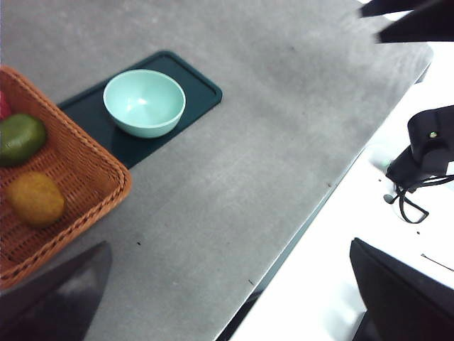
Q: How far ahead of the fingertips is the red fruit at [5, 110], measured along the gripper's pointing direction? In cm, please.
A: 32.9 cm
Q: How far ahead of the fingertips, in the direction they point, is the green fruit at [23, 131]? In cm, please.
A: 30.5 cm
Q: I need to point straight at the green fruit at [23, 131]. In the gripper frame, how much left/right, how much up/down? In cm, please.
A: 27.2 cm to the left and 2.8 cm down
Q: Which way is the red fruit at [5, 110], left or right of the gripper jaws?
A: Left
